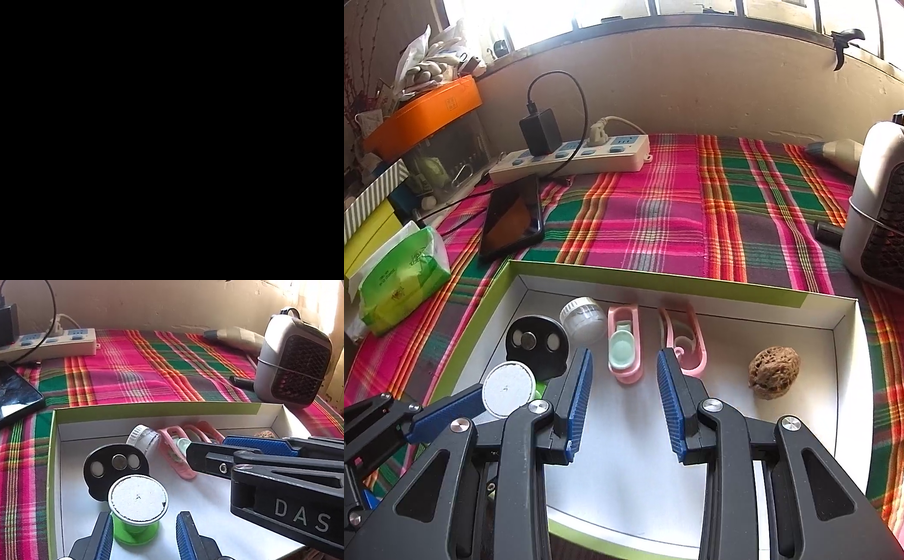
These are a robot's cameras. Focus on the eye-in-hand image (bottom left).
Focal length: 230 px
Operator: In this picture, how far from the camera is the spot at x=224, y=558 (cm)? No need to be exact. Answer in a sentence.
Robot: The spot at x=224, y=558 has a depth from the camera of 7 cm.
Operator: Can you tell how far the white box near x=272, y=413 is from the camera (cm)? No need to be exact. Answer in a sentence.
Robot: The depth of the white box near x=272, y=413 is 25 cm.
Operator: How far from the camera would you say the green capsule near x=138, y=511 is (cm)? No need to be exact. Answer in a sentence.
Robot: In camera coordinates, the green capsule near x=138, y=511 has a depth of 11 cm.
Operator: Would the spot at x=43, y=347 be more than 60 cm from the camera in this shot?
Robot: no
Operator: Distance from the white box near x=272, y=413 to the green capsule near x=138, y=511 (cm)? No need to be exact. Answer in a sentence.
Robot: A string stretched from the green capsule near x=138, y=511 to the white box near x=272, y=413 would measure 20 cm.
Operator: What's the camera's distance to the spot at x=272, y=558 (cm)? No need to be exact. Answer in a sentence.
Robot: The distance from the camera to the spot at x=272, y=558 is 14 cm.
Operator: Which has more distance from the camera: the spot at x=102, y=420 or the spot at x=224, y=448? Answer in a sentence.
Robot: Between the spot at x=224, y=448 and the spot at x=102, y=420, the object deeper in the scene is the spot at x=102, y=420.
